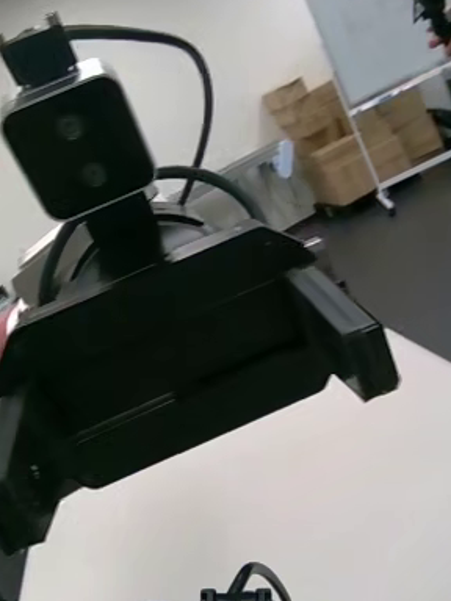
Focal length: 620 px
closest to cam between pixel (35, 97) and pixel (284, 431)? -> pixel (35, 97)
Can you tell me whether pixel (60, 174) or pixel (317, 428) is closer to the camera? -> pixel (60, 174)
Pixel (108, 521) is how far from the camera? Measure in m. Just the number. -> 0.963
What is the distance between the camera and pixel (58, 534)? Measure in m. Just the number. -> 1.006
What's the depth of pixel (108, 490) in this frame? Measure in m. Just the number. -> 1.060
Please determine how far apart pixel (60, 174) and pixel (284, 431) are. Measure in m. Just the number. -> 0.806
